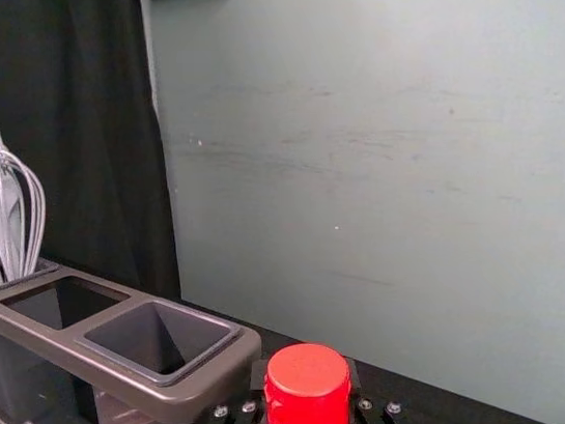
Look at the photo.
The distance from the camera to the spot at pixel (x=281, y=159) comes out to 77.6 cm.
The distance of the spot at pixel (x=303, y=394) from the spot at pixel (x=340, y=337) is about 73.9 cm.
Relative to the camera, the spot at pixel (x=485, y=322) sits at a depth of 65.5 cm.
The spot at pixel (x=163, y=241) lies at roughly 96.3 cm from the camera.
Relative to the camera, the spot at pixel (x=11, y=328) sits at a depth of 20.8 cm.
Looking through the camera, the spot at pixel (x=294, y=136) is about 74.8 cm away.
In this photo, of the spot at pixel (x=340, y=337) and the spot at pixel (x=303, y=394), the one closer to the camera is the spot at pixel (x=303, y=394).
